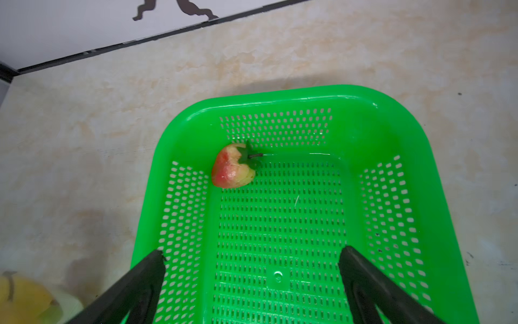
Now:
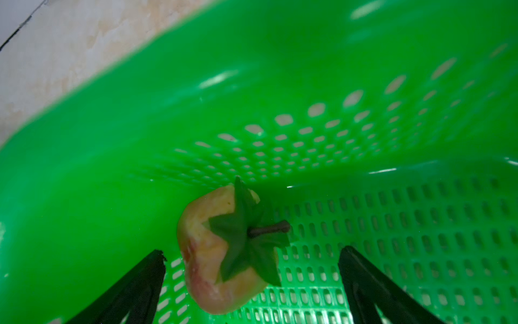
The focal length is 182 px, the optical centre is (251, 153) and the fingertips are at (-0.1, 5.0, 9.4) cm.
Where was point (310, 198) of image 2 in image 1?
[272, 161]
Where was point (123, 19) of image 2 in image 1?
[202, 65]
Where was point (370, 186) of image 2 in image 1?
[295, 159]
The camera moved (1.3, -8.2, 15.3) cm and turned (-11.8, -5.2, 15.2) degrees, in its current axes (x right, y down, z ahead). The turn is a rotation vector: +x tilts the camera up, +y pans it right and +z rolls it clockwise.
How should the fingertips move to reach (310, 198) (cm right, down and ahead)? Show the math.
In image 1: (272, 161)
Lens distortion: small
Without the rotation = (272, 161) rotated by (11.8, 5.2, -15.2) degrees = (286, 115)
Parallax in y = 115 - 198 = -83 px
Pixels from centre = 115 - 153 = -38 px
Depth = (focal length · move down - pixels from centre · move ahead) / parallax = (182 · (-8.2) - (-38) · 15.3) / (-83) = (-1492.4 - (-581.4)) / (-83) = -911 / (-83) = 11.0 cm
Right of the camera ≈ 3.5 cm
Down from the camera ≈ 2.5 cm
From the fingertips = (right, down, depth) - fingertips = (3.5, 2.5, 11.0) - (-0.1, 5.0, 9.4) = (3.6, -2.5, 1.6) cm
Is that point where the fingertips would close? no
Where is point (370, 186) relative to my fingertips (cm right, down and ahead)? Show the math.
In image 1: (295, 159)
Lens distortion: small
Without the rotation = (295, 159) rotated by (11.8, 5.2, -15.2) degrees = (309, 107)
Parallax in y = 107 - 186 = -79 px
Pixels from centre = 107 - 153 = -46 px
Depth = (focal length · move down - pixels from centre · move ahead) / parallax = (182 · (-8.2) - (-46) · 15.3) / (-79) = (-1492.4 - (-703.8)) / (-79) = -788.6 / (-79) = 10.0 cm
Right of the camera = (x - centre x) · depth / focal length = (370 - 251) · 10.0 / 182 = 6.5 cm
Down from the camera = (y - centre y) · depth / focal length = (186 - 153) · 10.0 / 182 = 1.8 cm
From the fingertips = (right, down, depth) - fingertips = (6.5, 1.8, 10.0) - (-0.1, 5.0, 9.4) = (6.6, -3.2, 0.6) cm
Is that point where the fingertips would close? no
